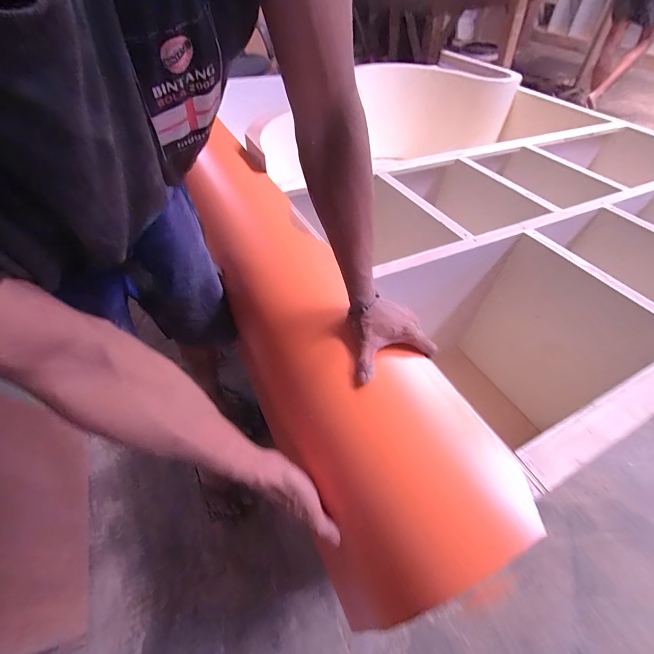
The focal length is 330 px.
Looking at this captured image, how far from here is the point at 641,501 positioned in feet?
3.052

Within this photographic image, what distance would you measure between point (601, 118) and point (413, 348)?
1705 millimetres

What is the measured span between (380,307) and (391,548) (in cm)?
32.6

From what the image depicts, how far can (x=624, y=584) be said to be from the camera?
0.818 m

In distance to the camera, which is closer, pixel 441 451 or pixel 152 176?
pixel 152 176

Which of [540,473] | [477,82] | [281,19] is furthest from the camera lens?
[477,82]

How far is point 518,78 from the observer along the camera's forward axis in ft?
5.548

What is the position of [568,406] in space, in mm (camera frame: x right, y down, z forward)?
(593, 196, 799)

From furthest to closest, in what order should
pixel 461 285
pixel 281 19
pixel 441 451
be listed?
1. pixel 461 285
2. pixel 441 451
3. pixel 281 19

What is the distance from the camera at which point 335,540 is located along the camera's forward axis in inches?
16.24

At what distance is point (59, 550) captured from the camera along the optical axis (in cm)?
82.2

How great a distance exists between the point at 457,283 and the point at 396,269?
0.520 feet

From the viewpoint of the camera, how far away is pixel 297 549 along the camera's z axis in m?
0.893

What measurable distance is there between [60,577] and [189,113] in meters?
1.078

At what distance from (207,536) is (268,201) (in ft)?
3.033

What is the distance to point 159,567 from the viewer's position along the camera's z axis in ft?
2.832

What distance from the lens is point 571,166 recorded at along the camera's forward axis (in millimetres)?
1061

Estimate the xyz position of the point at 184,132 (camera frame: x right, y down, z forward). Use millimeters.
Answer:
(-134, -183, 306)

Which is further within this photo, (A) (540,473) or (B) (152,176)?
(A) (540,473)

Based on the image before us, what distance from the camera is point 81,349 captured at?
0.279m

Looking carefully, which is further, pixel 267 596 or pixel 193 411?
pixel 267 596

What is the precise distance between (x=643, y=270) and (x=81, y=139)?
111.0cm

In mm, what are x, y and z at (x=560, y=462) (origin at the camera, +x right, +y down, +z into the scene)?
(292, 169, 405)
